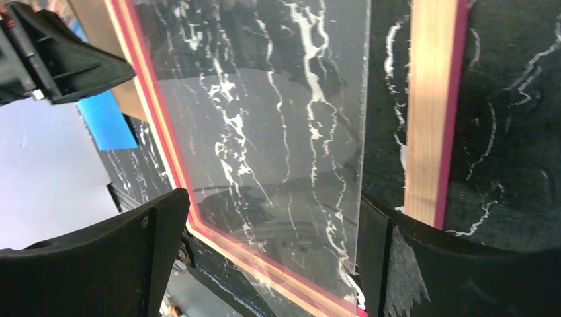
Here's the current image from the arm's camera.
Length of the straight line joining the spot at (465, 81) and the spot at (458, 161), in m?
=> About 0.042 meters, straight-line.
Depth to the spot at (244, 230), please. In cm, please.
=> Estimated at 35.0 centimeters.
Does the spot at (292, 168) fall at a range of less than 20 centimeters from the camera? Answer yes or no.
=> no
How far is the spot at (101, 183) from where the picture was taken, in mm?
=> It's roughly 774 millimeters from the lens.
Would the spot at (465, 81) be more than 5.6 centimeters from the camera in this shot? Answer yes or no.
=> yes
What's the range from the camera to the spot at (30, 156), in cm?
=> Approximately 65.0 centimeters.
